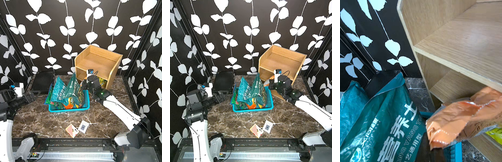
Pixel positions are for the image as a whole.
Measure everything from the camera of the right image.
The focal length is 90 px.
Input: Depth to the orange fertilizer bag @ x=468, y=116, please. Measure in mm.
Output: 79 mm
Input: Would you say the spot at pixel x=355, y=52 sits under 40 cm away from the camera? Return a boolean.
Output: False
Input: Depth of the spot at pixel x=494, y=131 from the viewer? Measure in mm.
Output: 146 mm
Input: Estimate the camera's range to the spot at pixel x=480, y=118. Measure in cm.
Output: 8.4 cm
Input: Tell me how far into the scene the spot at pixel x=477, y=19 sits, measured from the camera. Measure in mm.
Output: 197 mm
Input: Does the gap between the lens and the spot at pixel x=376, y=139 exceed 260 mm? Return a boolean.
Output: False
